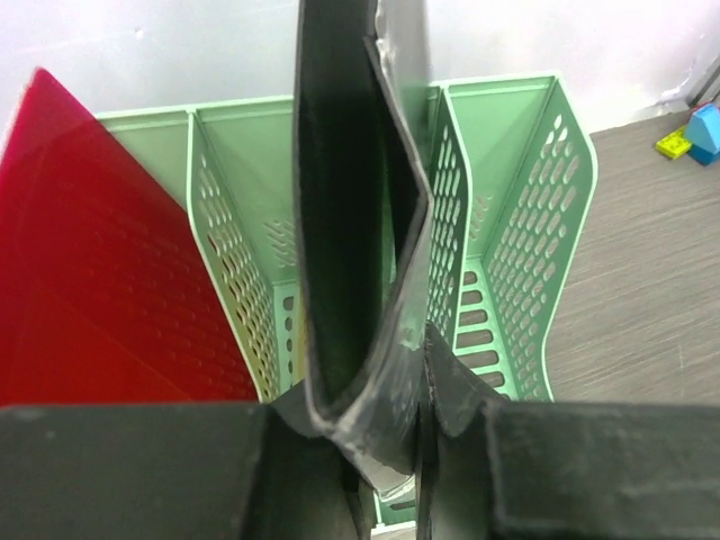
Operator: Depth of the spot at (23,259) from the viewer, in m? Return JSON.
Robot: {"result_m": 0.248}
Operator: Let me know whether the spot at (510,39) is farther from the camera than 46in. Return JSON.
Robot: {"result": false}
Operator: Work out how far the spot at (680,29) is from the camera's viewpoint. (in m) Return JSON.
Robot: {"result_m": 0.566}
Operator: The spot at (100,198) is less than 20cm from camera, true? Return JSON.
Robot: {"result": false}
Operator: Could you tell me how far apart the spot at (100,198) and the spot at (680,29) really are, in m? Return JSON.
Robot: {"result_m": 0.661}
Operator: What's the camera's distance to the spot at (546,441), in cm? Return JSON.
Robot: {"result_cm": 3.2}
